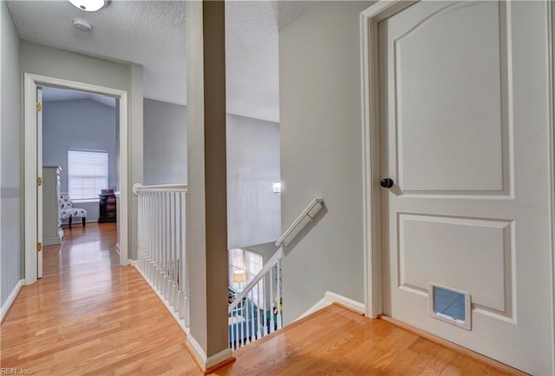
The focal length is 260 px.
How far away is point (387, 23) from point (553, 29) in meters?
0.86

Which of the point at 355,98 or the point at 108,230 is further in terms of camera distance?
the point at 108,230

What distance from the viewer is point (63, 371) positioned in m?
1.31

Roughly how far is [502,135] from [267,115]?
4.95 meters

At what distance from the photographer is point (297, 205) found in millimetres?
2350

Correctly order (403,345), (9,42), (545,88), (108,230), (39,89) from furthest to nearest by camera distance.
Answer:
(108,230) → (39,89) → (9,42) → (403,345) → (545,88)

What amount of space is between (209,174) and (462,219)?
1359 millimetres

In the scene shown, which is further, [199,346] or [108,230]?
[108,230]

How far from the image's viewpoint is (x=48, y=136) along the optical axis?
6750 millimetres

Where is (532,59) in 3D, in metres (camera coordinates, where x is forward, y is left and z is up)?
(1.19, -1.16, 0.59)

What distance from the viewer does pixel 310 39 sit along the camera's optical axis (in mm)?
2219

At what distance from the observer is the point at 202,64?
1264 millimetres

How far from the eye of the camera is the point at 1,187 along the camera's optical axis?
1.87 metres

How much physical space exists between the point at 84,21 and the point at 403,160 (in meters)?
2.91

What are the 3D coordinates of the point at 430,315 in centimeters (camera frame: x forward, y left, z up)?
(152, -89, -74)

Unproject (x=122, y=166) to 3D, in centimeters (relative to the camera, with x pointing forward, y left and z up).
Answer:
(305, 181, 25)

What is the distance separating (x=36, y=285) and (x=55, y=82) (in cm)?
204

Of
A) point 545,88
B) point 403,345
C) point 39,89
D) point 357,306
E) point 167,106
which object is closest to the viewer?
point 545,88

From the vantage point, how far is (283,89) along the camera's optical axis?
2.51 meters

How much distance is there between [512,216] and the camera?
1.24 m

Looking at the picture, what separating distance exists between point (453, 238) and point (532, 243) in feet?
1.02

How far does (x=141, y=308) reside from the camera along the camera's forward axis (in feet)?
6.52
